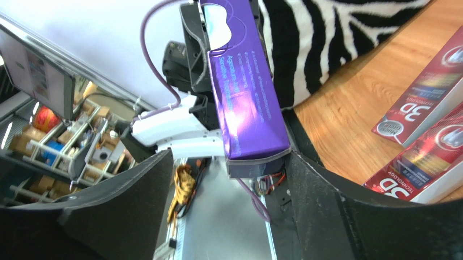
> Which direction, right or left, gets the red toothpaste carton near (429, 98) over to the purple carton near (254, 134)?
Left
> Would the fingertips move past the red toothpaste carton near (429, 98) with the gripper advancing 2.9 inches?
No
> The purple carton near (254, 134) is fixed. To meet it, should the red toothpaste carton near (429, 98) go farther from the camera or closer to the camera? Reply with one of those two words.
Closer
